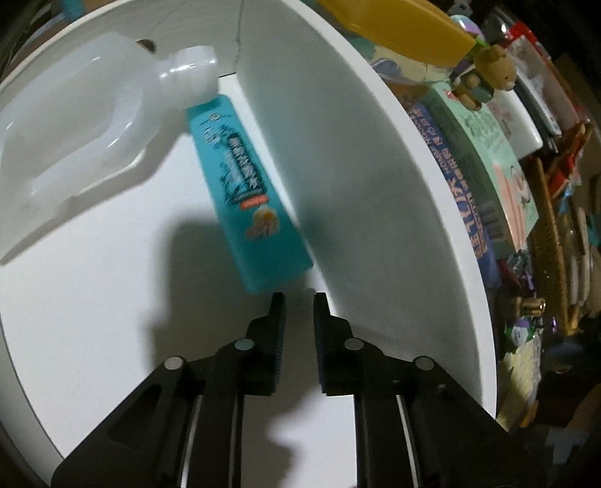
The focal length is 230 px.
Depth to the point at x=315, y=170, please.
The depth is 4.0 in.
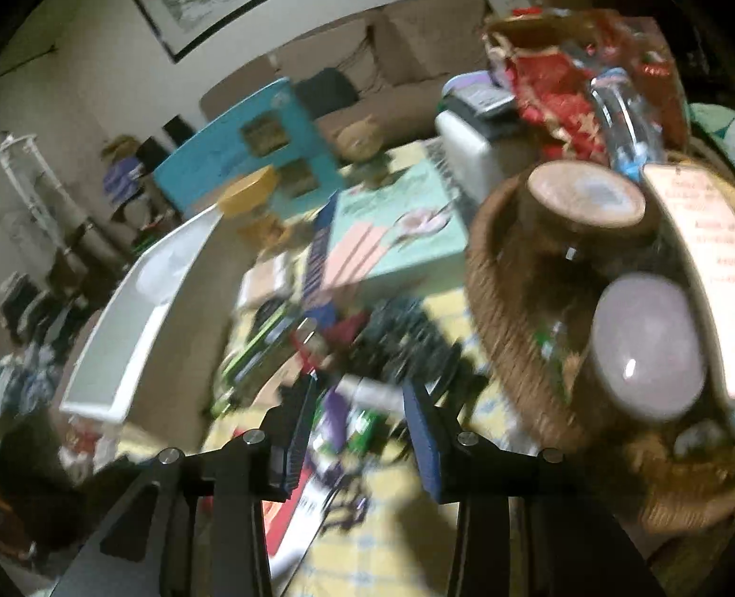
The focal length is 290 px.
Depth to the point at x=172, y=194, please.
The depth is 16.9 in.
